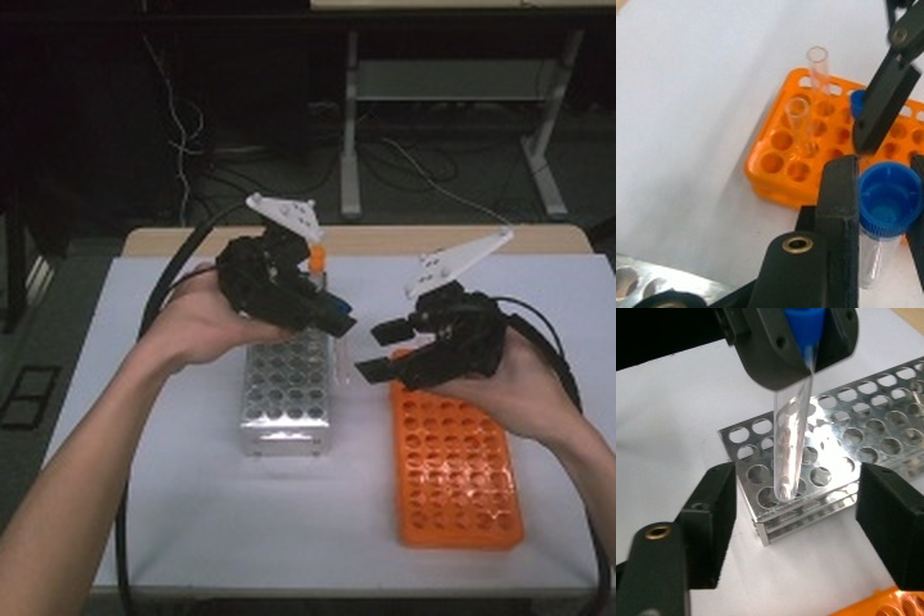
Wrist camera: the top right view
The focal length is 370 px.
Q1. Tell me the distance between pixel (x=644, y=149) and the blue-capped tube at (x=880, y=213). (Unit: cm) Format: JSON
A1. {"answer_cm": 32.0}

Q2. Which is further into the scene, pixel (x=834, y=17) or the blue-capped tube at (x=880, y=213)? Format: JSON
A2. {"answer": "pixel (x=834, y=17)"}

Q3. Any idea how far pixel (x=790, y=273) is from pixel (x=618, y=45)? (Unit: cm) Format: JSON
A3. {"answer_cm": 43.6}

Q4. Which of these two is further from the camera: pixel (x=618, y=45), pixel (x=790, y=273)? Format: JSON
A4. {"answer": "pixel (x=618, y=45)"}

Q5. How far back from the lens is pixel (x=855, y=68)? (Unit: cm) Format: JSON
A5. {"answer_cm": 41.0}

